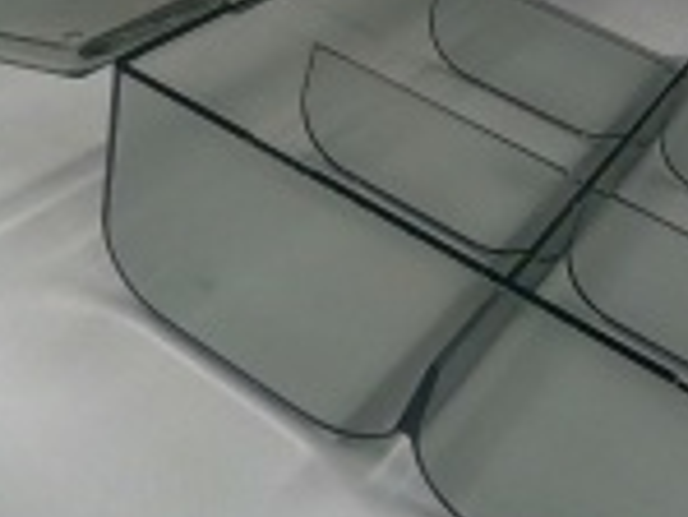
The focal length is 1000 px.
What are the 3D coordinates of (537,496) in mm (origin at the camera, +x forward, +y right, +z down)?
(141, 25, 32)

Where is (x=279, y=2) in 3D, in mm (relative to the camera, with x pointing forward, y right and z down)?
(176, -12, -46)

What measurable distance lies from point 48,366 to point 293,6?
3.10 inches

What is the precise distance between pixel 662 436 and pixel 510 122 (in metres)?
0.127

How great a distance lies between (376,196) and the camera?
207 millimetres

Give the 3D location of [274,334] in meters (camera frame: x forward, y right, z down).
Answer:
(0.154, -0.011, 0.012)

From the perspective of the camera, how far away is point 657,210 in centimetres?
22.7

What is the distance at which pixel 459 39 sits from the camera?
10.34 inches

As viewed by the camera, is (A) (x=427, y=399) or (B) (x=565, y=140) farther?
(B) (x=565, y=140)

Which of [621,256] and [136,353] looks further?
[621,256]

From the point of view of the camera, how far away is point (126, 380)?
0.156 metres

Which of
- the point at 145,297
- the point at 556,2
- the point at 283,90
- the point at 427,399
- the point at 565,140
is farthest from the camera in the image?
the point at 556,2

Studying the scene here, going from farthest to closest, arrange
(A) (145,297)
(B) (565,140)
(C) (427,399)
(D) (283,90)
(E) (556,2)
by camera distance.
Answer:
(E) (556,2) > (B) (565,140) > (D) (283,90) > (A) (145,297) > (C) (427,399)

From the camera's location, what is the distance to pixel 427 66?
250 millimetres

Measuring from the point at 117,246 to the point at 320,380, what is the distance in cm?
4.1

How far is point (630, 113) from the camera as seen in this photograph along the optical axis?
0.838 feet

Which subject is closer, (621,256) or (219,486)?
(219,486)

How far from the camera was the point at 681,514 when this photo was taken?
0.424ft

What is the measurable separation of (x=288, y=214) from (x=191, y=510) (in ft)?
0.145

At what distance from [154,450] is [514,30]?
0.172 m

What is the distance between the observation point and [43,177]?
188 millimetres

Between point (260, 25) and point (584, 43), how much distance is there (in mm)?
132

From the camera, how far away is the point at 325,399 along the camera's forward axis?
0.155 meters
